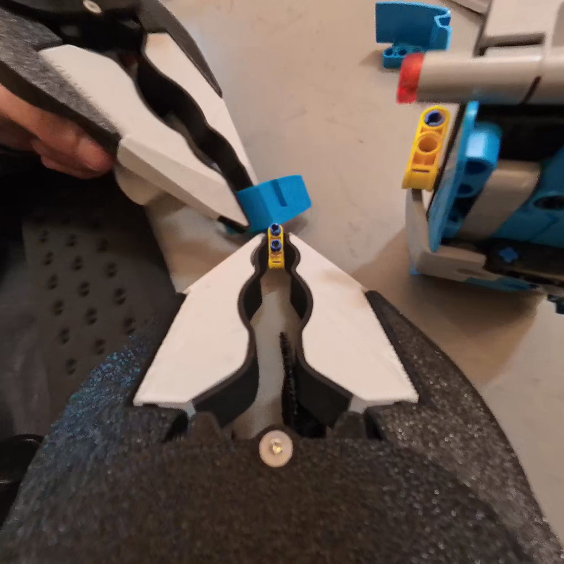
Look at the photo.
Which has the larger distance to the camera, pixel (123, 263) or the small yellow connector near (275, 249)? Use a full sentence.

Measured from the camera, the farther of pixel (123, 263) and the small yellow connector near (275, 249) is pixel (123, 263).

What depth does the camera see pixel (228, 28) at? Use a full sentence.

From where the picture was taken, pixel (228, 28) is about 227 mm away.

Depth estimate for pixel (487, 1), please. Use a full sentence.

From the lens, pixel (487, 1) is about 151 mm away.

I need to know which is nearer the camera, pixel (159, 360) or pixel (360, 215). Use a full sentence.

Of pixel (360, 215) and pixel (159, 360), the one nearer the lens is pixel (159, 360).

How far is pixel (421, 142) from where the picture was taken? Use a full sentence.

Looking through the camera, pixel (421, 142) is about 78 mm away.

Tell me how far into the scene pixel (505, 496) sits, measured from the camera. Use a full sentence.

The distance between the lens and pixel (505, 496) is 52 mm.

